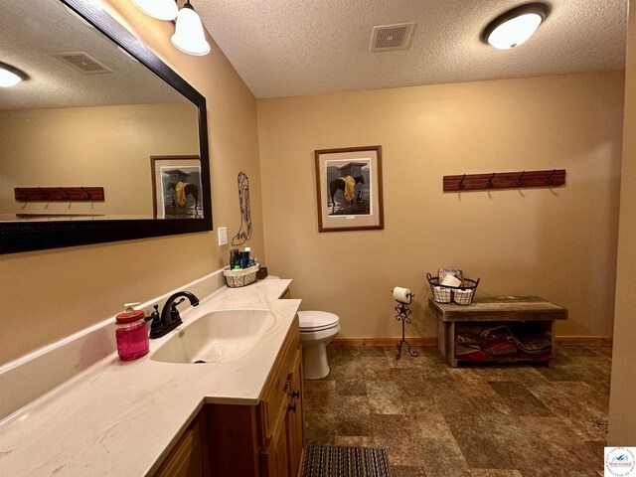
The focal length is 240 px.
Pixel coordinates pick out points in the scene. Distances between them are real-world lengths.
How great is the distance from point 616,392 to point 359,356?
5.23ft

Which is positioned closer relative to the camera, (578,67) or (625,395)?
(625,395)

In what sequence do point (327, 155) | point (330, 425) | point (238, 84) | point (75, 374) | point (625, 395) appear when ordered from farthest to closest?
point (327, 155) → point (238, 84) → point (330, 425) → point (625, 395) → point (75, 374)

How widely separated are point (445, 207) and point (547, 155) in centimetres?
98

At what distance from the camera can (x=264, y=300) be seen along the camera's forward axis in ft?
4.25

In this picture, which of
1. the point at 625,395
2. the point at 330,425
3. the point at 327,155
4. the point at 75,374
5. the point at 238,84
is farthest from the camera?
the point at 327,155

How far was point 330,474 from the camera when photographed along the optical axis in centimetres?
122

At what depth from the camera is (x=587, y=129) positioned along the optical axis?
7.06ft

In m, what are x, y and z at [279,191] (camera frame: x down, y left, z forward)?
(-0.47, 0.38, 2.42)

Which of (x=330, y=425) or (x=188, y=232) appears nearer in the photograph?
(x=188, y=232)

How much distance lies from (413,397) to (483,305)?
0.96 meters

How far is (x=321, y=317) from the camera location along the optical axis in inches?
75.4

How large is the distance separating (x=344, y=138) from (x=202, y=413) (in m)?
2.27

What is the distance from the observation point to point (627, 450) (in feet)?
2.91

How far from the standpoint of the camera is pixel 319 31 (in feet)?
5.17

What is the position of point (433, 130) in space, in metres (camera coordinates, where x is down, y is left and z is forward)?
(-0.99, -1.07, 2.25)

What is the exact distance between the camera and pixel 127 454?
441 millimetres

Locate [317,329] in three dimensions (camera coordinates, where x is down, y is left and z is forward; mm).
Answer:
(658, 4, 1766)

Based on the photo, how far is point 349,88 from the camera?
2.25 metres

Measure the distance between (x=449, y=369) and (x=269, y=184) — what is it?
2.28m

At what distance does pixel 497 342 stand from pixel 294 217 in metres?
2.06

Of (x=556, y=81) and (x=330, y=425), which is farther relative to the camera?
(x=556, y=81)

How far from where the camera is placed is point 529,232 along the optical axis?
225 centimetres
